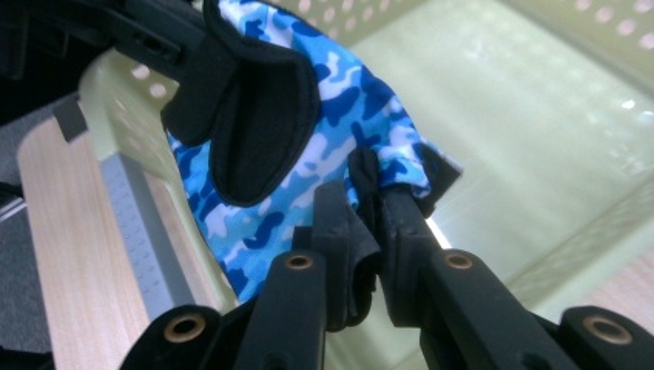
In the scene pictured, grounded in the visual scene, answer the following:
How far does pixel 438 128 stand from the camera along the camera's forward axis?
0.707 ft

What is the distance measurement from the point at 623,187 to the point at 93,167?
1.138 ft

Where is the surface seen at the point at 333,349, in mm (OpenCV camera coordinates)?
(4, 85, 173)

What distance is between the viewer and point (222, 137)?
105 millimetres

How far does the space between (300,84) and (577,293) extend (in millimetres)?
98

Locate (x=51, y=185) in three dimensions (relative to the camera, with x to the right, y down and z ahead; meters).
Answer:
(-0.208, 0.001, 0.252)

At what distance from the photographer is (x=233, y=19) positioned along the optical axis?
0.094 metres

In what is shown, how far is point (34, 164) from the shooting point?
26.4cm

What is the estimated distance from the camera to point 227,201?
3.98 inches

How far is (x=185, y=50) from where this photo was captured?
0.104 m

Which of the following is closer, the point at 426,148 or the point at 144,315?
the point at 426,148

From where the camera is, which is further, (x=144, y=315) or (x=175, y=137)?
(x=144, y=315)

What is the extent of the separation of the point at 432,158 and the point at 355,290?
44mm

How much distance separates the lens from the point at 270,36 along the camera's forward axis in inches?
3.70

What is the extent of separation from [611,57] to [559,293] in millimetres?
198

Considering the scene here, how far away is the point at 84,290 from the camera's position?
212 mm

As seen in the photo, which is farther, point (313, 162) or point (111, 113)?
point (111, 113)

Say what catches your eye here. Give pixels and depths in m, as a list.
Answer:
- cloth (340, 131): 0.094 m
